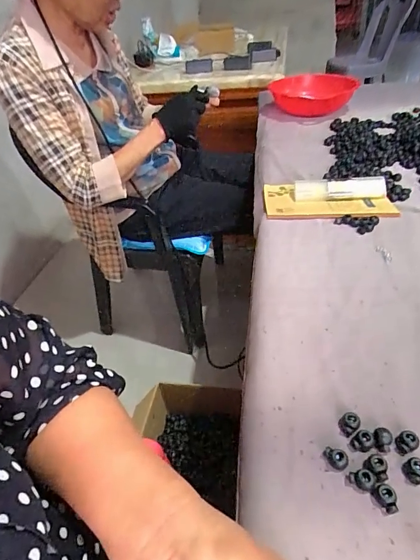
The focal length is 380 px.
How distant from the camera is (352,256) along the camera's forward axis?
52.9cm

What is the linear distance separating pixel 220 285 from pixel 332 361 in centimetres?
103.8

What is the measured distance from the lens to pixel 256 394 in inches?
14.70

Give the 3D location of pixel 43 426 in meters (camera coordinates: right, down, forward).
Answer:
(-0.130, 0.114, 0.293)

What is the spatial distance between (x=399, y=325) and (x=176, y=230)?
62.7 centimetres

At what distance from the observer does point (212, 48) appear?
2351mm

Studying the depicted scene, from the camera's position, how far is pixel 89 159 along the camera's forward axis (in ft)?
2.681

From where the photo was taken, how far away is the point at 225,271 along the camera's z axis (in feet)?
4.777

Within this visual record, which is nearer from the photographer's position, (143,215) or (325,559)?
(325,559)

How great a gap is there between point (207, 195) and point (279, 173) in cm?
19.8

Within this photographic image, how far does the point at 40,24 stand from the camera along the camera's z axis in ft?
2.446

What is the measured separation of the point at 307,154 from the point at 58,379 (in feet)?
2.625

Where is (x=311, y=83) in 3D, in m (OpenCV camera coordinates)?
(0.316, -0.614, 1.173)

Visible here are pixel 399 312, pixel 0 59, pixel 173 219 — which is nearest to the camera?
pixel 399 312

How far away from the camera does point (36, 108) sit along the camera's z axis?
723 millimetres

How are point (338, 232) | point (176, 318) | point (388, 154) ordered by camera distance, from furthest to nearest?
point (176, 318) > point (388, 154) > point (338, 232)

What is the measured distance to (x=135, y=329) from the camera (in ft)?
4.655

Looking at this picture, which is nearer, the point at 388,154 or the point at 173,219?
the point at 388,154

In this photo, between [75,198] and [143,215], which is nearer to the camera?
[75,198]

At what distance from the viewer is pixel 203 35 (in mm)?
2319

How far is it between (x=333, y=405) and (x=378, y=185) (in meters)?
0.468

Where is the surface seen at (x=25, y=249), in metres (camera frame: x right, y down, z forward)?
(-0.741, -0.121, 1.507)

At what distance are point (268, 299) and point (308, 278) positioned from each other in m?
0.068
